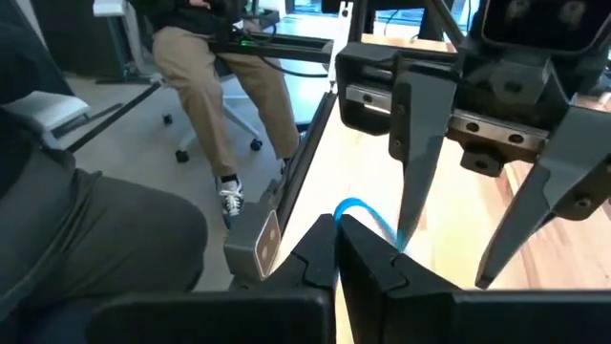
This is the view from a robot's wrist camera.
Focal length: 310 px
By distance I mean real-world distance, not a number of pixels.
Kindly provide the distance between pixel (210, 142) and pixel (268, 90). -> About 32.5 centimetres apart.
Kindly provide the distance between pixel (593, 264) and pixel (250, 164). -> About 138.9 centimetres apart.
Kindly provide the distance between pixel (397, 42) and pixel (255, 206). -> About 54.1 centimetres apart.
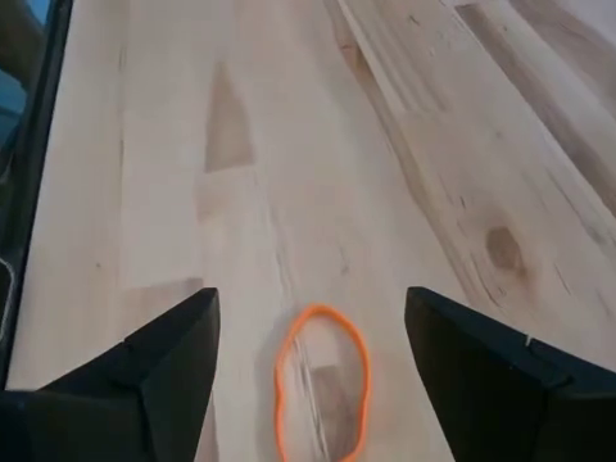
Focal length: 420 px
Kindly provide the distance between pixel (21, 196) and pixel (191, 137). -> About 11.0 centimetres apart.
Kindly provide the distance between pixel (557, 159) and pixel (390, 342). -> About 15.5 centimetres apart.
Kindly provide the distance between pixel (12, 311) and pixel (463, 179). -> About 25.2 centimetres apart.
